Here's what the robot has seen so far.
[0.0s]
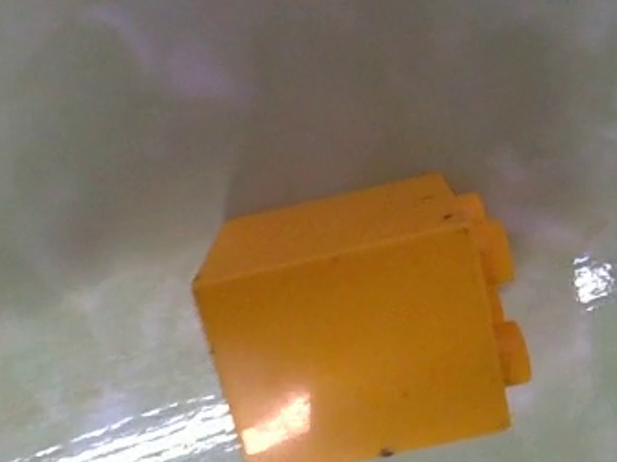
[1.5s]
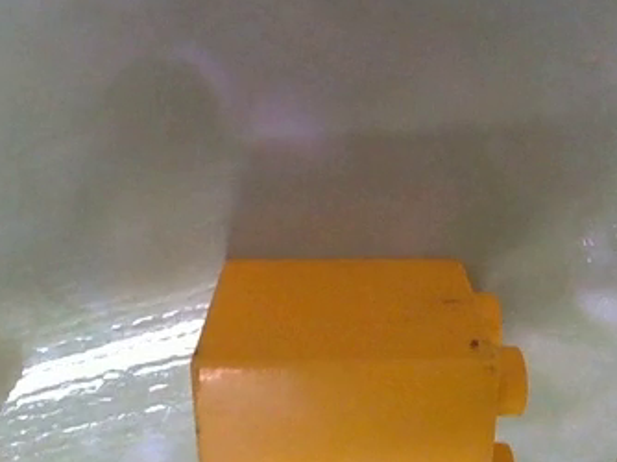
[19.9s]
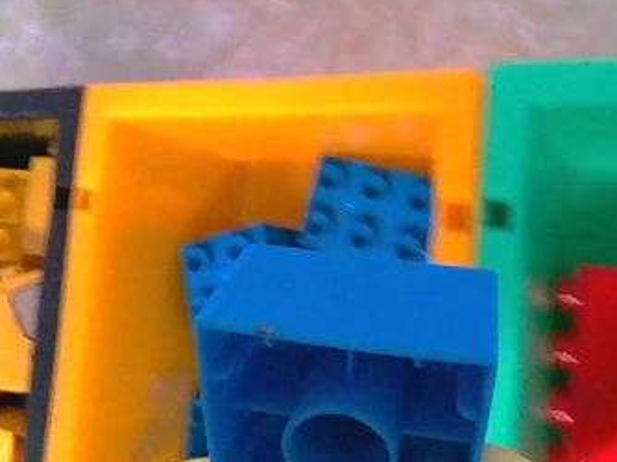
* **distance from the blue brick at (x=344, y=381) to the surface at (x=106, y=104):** 161mm.
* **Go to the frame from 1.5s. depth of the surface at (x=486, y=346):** 90mm.
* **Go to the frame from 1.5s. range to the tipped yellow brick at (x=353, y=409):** 91mm.
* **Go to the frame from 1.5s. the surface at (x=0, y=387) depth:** 129mm.
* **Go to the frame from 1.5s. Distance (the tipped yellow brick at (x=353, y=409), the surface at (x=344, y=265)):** 30mm.
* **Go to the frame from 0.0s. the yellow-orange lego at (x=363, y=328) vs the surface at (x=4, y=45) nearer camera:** The yellow-orange lego at (x=363, y=328).
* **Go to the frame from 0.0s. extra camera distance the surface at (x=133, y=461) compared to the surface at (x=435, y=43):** 25mm.
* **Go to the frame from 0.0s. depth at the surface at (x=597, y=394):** 133mm.
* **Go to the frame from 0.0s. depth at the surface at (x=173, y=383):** 136mm.
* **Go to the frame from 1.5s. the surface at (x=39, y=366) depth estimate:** 127mm.
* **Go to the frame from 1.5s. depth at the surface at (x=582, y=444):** 129mm.
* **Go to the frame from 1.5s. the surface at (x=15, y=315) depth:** 123mm.
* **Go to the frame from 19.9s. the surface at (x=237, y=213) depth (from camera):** 274mm.
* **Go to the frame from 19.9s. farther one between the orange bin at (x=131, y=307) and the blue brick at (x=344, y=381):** The orange bin.
